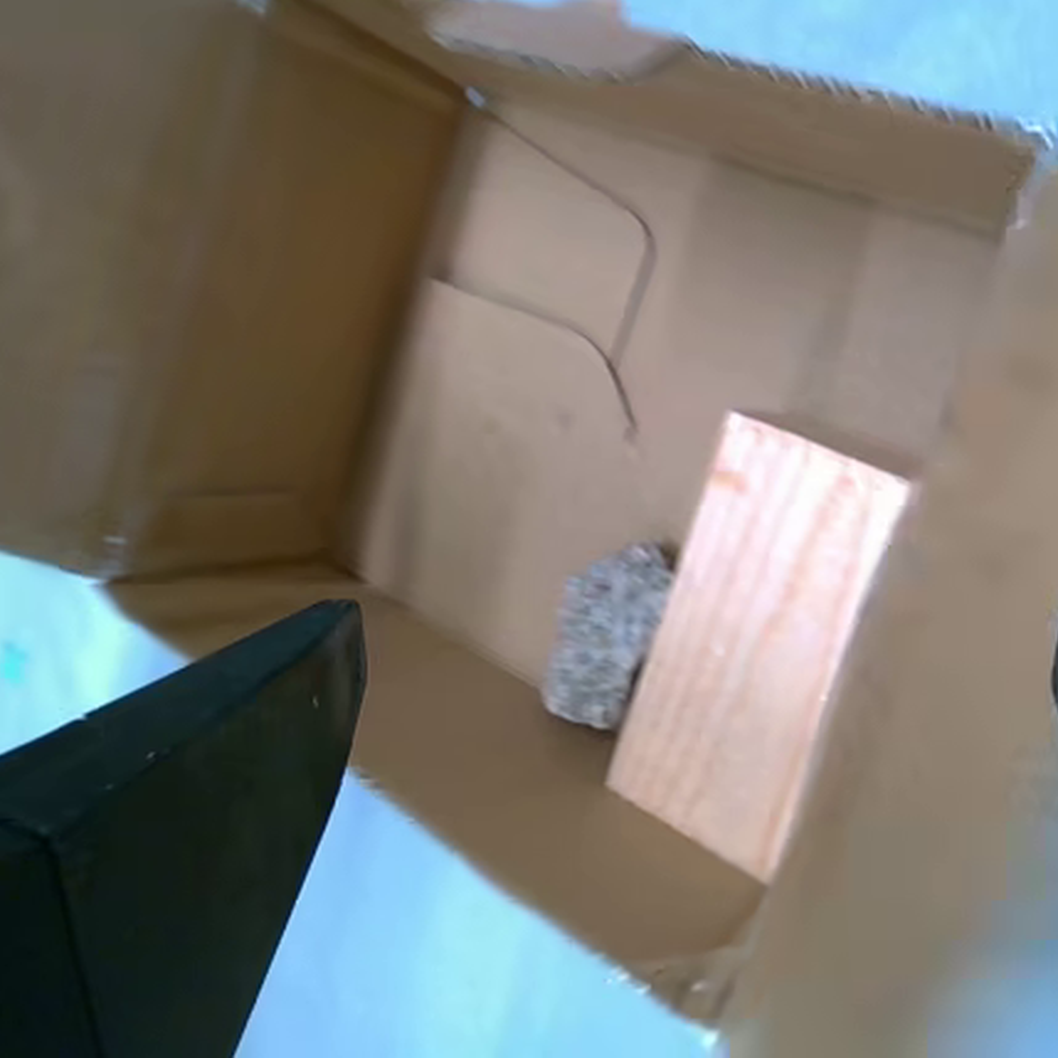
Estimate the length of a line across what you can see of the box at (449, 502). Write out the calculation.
Actual size ≈ 20.5 cm
Edge pixels: (355, 761), (625, 24)
Size in the image = √((625 - 355)² + (761 - 24)²) = 785 px
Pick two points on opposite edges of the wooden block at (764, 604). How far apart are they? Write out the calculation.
Actual size ≈ 12.2 cm
Edge pixels: (685, 833), (821, 444)
Size in the image = √((821 - 685)² + (833 - 444)²) = 412 px
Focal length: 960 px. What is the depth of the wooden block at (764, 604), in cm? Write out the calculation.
Distance from the camera = focal length × actual size / size in the image = 960 × 12.2 / 412 = 28.4 cm
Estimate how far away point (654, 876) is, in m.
0.259
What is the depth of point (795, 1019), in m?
0.174
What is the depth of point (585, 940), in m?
0.228
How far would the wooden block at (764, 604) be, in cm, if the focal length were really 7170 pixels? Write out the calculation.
Distance from the camera = focal length × actual size / size in the image = 7170 × 12.2 / 412 = 212.3 cm
